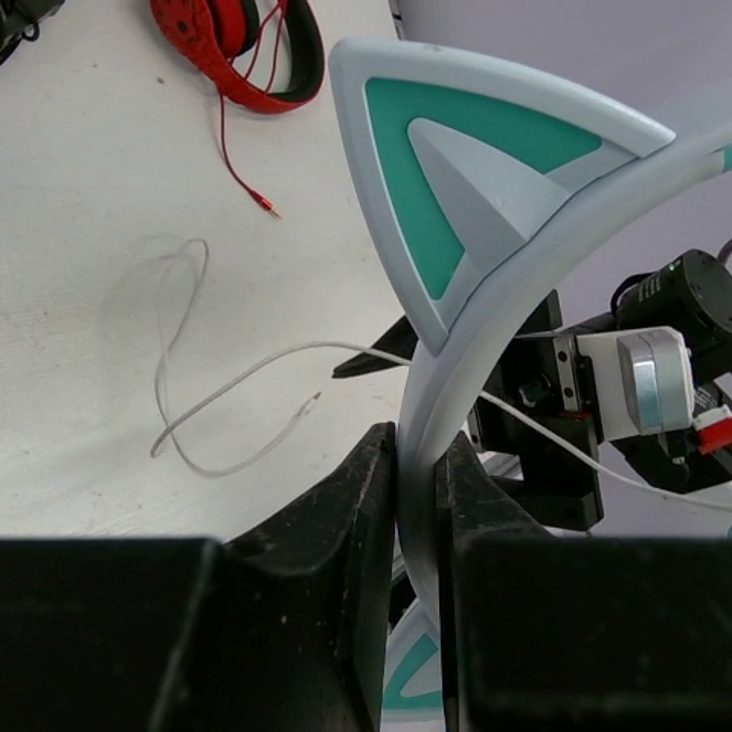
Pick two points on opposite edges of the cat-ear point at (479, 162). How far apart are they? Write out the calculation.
Real size: about 3.9 cm
Edge pixels: (369, 40), (539, 228)
Apparent size = sqrt((539 - 369)^2 + (228 - 40)^2) = 253 px
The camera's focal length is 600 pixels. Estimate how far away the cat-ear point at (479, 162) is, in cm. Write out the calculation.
Depth = focal length * real size / apparent size = 600 * 3.9 / 253 = 9.2 cm
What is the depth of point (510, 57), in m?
0.812
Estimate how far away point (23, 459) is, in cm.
40.5
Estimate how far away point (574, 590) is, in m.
0.032
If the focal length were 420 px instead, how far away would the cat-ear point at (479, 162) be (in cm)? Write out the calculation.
Depth = focal length * real size / apparent size = 420 * 3.9 / 253 = 6.5 cm
